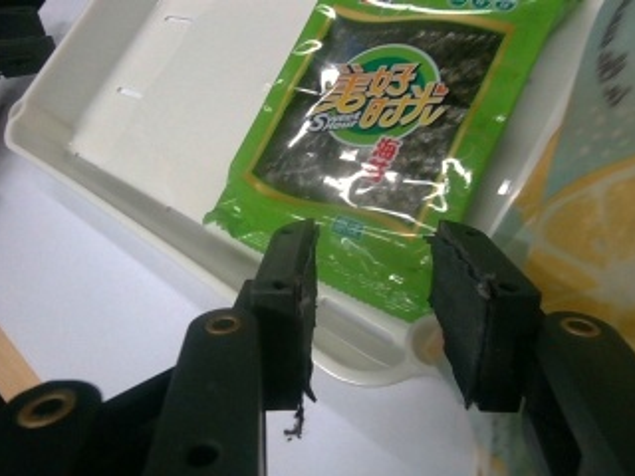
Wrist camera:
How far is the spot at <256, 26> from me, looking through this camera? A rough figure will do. The depth is 11 inches.
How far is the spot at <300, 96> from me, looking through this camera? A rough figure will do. The depth is 8 inches.
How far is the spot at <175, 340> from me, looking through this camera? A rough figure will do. The depth is 8 inches.
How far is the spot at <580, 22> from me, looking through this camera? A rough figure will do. The depth is 7 inches.
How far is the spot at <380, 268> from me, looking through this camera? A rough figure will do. The depth is 6 inches.
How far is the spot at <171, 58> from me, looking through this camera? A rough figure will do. The depth is 12 inches.
